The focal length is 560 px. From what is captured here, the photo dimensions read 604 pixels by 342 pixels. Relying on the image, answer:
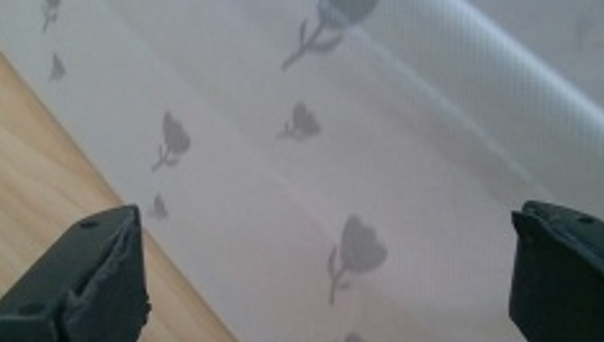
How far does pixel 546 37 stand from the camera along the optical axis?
39.4cm

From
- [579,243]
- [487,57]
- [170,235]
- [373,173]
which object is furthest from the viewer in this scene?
[170,235]

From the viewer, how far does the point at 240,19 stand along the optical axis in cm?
17.5

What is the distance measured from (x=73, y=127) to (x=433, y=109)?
0.224 m

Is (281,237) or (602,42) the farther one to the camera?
(602,42)

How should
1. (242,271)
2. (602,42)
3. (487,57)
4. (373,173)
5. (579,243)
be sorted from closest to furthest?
1. (579,243)
2. (487,57)
3. (373,173)
4. (242,271)
5. (602,42)

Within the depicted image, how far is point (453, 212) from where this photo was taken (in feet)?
0.495

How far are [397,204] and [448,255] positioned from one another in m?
0.020

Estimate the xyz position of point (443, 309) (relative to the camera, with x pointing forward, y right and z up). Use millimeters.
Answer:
(167, 42, -42)

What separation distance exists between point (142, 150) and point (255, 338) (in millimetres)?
100

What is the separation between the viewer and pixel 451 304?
0.164 meters

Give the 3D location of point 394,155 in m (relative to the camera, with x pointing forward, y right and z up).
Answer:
(0.156, 0.025, 0.004)

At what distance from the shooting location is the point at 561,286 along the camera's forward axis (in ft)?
0.277

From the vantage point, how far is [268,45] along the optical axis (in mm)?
172

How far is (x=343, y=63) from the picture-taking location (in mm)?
155

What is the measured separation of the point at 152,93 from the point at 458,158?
0.135 meters

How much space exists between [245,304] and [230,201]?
0.171ft

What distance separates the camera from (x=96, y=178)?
30.4cm

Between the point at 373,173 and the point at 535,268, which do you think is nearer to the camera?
the point at 535,268

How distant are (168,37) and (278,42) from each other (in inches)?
2.27

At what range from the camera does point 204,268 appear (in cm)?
25.7

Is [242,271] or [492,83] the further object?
[242,271]

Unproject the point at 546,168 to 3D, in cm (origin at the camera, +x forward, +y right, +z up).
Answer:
(13.0, 5.6, 0.0)
